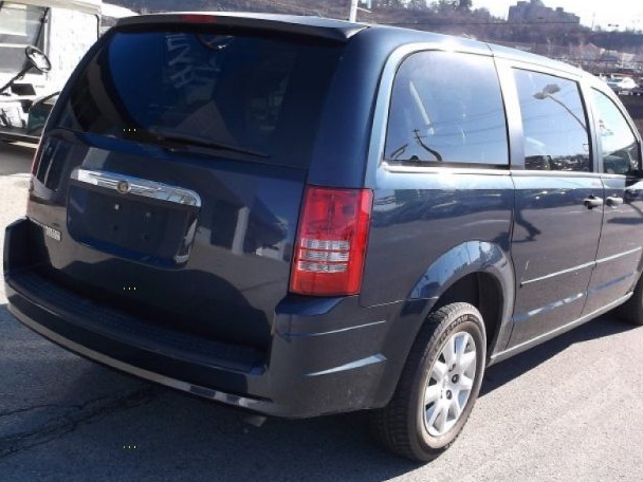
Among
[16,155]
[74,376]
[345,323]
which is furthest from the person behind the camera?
[16,155]

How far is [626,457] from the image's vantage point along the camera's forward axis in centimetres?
422

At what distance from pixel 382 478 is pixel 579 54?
8027cm

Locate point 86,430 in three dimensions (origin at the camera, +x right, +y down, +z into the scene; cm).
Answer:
(-105, 85, 388)

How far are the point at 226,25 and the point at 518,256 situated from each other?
1.80 m

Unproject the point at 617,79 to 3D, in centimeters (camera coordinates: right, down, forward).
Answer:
(2668, -1456, 7754)

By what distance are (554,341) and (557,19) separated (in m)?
61.1

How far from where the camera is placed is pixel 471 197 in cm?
383

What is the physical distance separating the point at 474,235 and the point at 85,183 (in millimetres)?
1709

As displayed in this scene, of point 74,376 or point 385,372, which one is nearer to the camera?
point 385,372

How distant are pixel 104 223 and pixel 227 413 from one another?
1.17m

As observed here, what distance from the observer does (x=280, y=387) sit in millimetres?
3192

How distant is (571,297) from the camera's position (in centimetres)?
505

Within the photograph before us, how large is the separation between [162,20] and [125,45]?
24cm

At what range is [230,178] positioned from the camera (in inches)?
130

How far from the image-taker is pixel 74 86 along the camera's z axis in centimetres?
408

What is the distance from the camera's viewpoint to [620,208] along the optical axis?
215 inches

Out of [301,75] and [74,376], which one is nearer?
[301,75]

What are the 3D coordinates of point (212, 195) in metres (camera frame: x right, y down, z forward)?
(-0.42, -0.18, 3.33)

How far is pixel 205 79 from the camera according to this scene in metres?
3.53

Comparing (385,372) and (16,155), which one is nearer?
(385,372)

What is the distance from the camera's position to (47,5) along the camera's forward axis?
12.0m

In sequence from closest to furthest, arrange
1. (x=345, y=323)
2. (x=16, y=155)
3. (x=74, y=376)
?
(x=345, y=323)
(x=74, y=376)
(x=16, y=155)
